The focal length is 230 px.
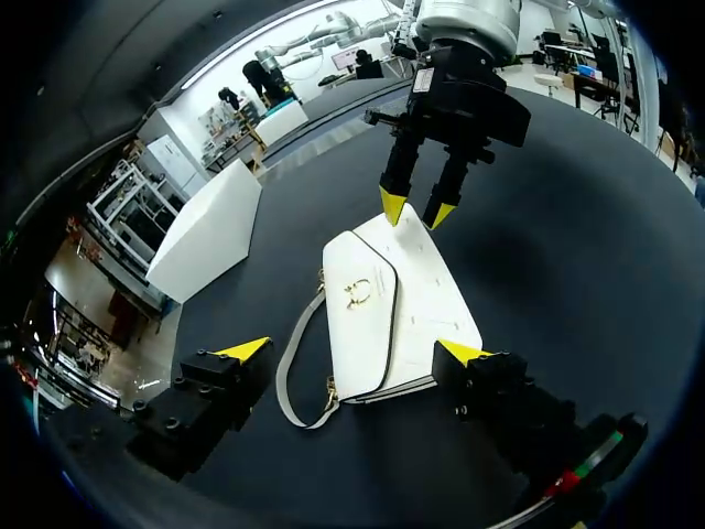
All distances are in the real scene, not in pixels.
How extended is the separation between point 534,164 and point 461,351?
0.407 m

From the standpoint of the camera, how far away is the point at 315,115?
1264mm

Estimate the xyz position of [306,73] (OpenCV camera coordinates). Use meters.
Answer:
(-0.966, -4.023, 3.682)

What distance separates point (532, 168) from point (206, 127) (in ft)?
18.860

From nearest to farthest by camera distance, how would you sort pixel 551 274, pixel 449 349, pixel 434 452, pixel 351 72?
pixel 449 349, pixel 434 452, pixel 551 274, pixel 351 72

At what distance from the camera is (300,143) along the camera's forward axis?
1056 mm

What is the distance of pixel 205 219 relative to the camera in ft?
1.377

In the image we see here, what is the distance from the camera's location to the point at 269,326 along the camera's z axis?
34.3cm

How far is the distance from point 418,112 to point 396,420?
0.287 m

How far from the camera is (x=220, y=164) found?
4300 millimetres

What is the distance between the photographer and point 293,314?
1.106 feet

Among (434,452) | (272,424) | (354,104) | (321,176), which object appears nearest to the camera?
(434,452)

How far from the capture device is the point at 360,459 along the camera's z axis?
6.91 inches

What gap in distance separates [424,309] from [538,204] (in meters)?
0.252

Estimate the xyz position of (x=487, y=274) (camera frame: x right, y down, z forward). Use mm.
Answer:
(158, 15, 240)

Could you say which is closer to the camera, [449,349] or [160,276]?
[449,349]

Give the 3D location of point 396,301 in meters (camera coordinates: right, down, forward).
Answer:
(0.040, 0.036, 0.209)

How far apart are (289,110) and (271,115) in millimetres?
287

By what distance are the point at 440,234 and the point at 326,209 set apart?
0.822ft

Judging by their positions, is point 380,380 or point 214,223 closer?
point 380,380

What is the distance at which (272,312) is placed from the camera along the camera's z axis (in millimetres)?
359

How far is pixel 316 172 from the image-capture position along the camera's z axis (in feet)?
2.043

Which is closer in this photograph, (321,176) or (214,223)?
(214,223)
